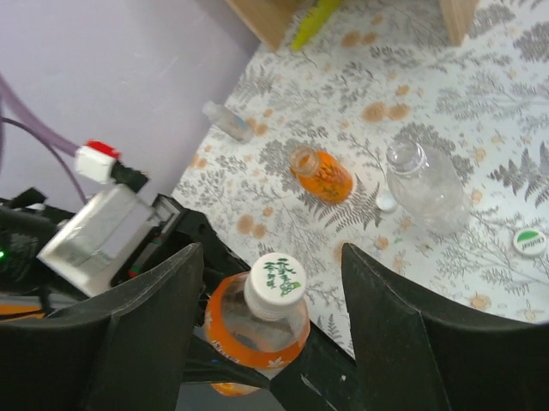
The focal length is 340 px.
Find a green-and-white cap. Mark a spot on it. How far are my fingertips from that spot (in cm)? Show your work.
Where the fingertips would meet: pixel (271, 252), depth ≈ 14.9 cm
Green-and-white cap: pixel (528, 241), depth ≈ 37.3 cm
Ahead = object depth - fingertip depth = 37.3 - 14.9 = 22.4 cm
Right of the fingertips ≈ 28.6 cm
Down from the fingertips ≈ 1.7 cm
Total distance = √(ahead² + right² + down²) = √(22.4² + 28.6² + 1.7²) = 36.4 cm
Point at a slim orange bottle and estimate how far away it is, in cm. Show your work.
Pixel: (321, 175)
Opposite edges: (305, 189), (335, 159)
Size in the image = √((335 - 305)² + (189 - 159)²) = 42 px
Actual size ≈ 6.0 cm
Distance = focal length · actual size / size in the image = 340 · 6.0 / 42 = 48.6 cm
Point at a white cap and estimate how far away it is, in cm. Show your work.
Pixel: (275, 286)
Opposite edges: (262, 319), (287, 256)
Size in the image = √((287 - 262)² + (319 - 256)²) = 68 px
Actual size ≈ 3.6 cm
Distance = focal length · actual size / size in the image = 340 · 3.6 / 68 = 18.0 cm
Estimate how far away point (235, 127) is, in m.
0.675
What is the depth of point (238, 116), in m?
0.684
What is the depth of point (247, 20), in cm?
67.3
